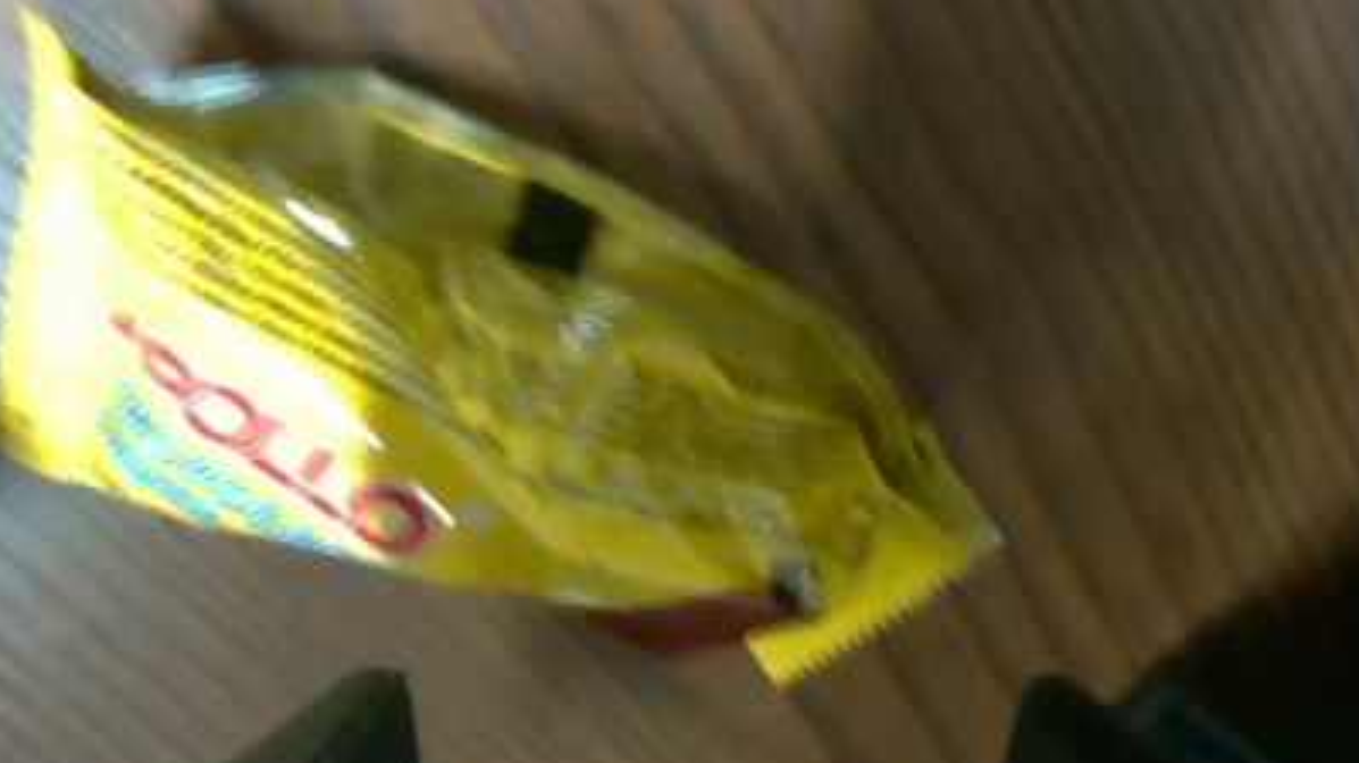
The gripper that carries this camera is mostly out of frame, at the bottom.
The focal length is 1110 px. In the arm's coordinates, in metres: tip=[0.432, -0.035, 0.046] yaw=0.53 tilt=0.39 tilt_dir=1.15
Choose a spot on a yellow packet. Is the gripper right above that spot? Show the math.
Yellow packet: pixel (379, 349)
Spot straight below the gripper: (636, 627)
Offset right in the picture: about -0.023 m
Offset up in the picture: about 0.030 m
Picture right, in the arm's axes = (cos(yaw), sin(yaw)) = (cos(0.53), sin(0.53)) = (0.863, 0.506)
Picture up, in the arm's axes = (-sin(yaw), cos(yaw)) = (-0.506, 0.863)
Move = offset right * picture right + offset up * picture up = -0.023 * (0.863, 0.506) + 0.030 * (-0.506, 0.863) = (-0.035, 0.014) m
New position = tip + move = (0.432, -0.035) + (-0.035, 0.014) = (0.397, -0.021) m
Length of the move = sqrt((-0.035)^2 + 0.014^2) = 0.038 m
Lined up (within 0.02 m)? 0.038 >= 0.02, so no
